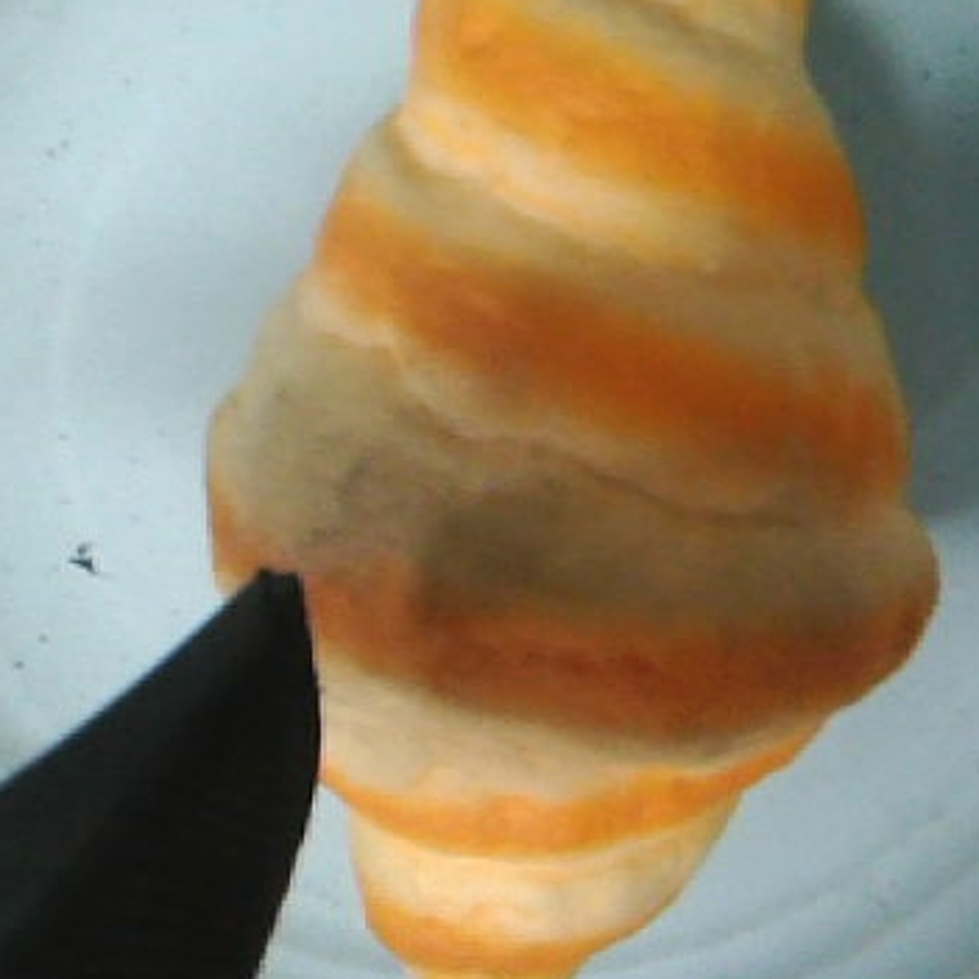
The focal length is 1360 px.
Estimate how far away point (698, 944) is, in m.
0.180
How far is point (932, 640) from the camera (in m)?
0.183
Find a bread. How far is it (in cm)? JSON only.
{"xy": [562, 425], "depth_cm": 13.0}
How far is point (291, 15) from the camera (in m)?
0.160
